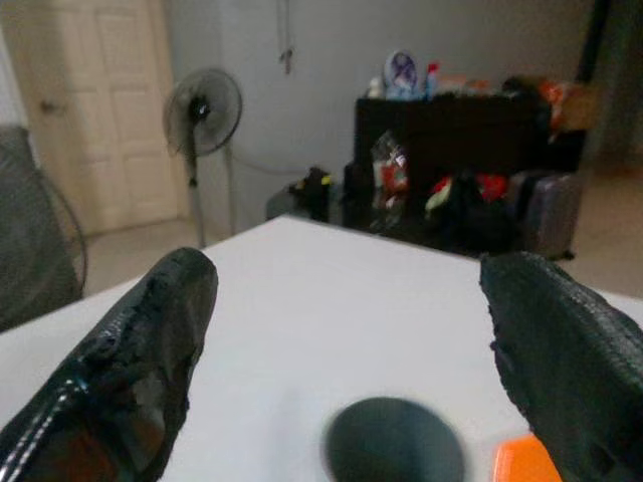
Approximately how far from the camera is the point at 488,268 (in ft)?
0.305

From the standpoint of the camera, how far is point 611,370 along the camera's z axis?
0.200 ft

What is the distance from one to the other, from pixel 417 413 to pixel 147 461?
218 millimetres

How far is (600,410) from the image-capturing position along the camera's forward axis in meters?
0.063

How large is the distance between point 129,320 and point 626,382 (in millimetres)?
76

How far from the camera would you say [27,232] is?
2.238 feet

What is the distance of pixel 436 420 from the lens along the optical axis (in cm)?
24.3

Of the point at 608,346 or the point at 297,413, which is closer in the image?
the point at 608,346

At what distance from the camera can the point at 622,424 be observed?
0.201 ft

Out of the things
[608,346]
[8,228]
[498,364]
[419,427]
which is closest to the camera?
[608,346]

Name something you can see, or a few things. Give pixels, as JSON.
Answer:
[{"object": "standing fan", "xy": [200, 113]}]

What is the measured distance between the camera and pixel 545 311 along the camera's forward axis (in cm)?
7.4

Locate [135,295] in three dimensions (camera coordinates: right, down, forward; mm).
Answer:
(-32, 10, 71)

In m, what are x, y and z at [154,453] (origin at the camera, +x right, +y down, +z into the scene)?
(-0.027, 0.035, 0.066)

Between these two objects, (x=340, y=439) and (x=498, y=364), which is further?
(x=340, y=439)

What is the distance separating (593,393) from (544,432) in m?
0.019

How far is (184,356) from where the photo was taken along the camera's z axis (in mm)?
77
